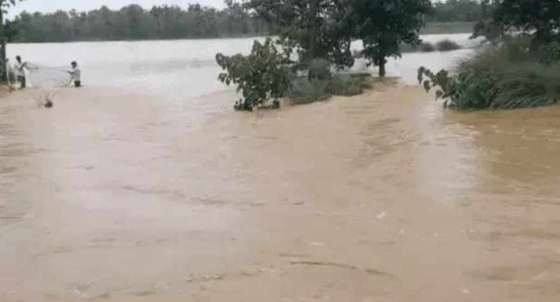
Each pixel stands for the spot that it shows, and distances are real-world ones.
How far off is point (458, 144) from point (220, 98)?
1354cm

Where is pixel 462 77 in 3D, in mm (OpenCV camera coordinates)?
(3348, -1344, 15141)

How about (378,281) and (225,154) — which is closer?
(378,281)

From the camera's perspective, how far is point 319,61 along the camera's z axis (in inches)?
958

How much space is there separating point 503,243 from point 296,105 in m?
14.4

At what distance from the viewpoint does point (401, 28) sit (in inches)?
1018

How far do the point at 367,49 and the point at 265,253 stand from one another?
20.8 m

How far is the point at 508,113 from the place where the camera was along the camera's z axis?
13.9 meters

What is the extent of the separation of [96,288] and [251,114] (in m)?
13.3

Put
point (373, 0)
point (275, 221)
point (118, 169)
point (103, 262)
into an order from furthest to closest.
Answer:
point (373, 0) > point (118, 169) > point (275, 221) > point (103, 262)

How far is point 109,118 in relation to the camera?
62.7 feet

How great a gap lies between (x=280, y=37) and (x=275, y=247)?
64.6 ft

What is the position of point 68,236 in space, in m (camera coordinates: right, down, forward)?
(-1.85, 0.75, 7.19)

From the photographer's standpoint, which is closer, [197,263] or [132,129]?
[197,263]

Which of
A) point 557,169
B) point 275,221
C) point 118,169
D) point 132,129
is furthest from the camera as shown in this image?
point 132,129

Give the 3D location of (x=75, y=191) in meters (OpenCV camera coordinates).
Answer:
(-2.36, 0.47, 9.52)

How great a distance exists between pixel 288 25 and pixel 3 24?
1171cm

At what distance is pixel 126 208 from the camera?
841 cm

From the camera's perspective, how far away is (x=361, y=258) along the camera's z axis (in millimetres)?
6059

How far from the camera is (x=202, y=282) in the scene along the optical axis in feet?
18.6

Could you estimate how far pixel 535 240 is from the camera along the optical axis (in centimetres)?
630

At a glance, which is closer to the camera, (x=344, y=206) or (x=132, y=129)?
(x=344, y=206)

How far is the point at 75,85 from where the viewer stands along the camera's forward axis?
3117 centimetres
